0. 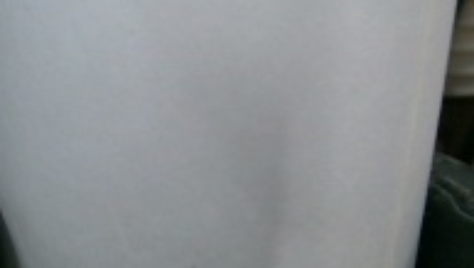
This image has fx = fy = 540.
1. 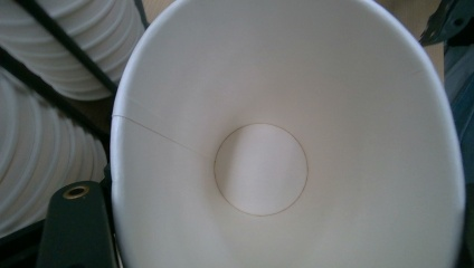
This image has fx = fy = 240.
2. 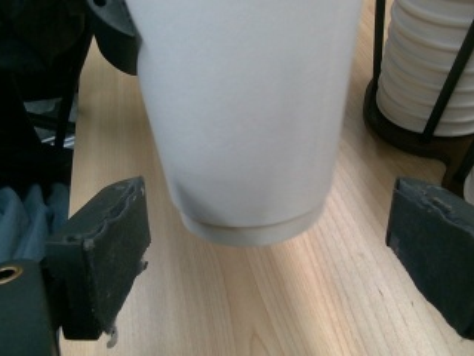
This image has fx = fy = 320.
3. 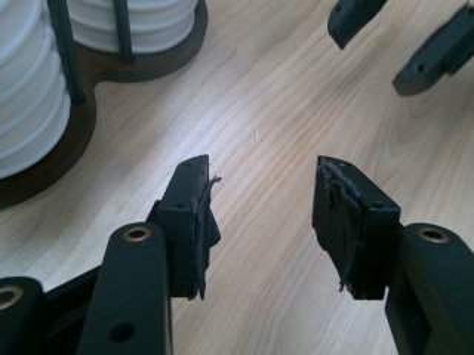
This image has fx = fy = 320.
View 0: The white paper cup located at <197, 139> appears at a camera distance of fifty-seven millimetres.
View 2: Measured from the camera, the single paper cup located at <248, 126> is one hundred five millimetres away.
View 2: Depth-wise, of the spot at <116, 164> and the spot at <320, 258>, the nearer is the spot at <320, 258>.
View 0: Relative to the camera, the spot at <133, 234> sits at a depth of sixty-two millimetres.
